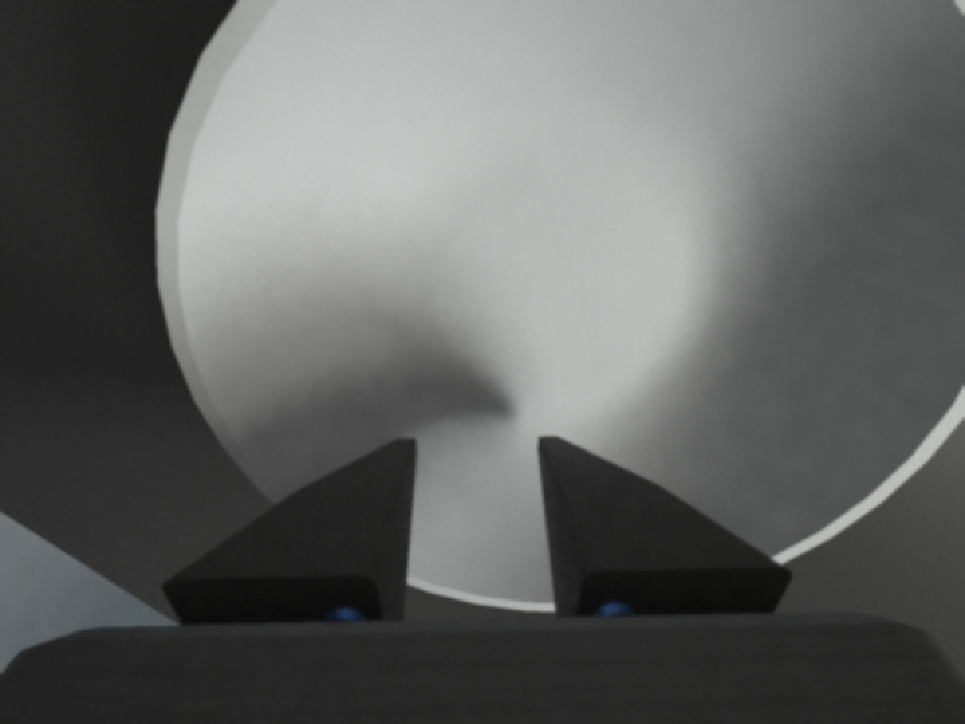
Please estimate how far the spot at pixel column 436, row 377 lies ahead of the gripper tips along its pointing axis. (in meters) 0.010 m from the fingertips.
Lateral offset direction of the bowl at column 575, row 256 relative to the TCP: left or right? Right, judging by the image.
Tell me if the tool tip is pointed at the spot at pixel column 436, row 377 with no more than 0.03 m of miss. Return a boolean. true
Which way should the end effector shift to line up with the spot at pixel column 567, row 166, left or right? Should be right.
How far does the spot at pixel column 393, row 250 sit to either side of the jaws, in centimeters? From here, 1.7 cm to the left.
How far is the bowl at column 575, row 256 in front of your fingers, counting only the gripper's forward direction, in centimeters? The bowl at column 575, row 256: 0.8 cm.
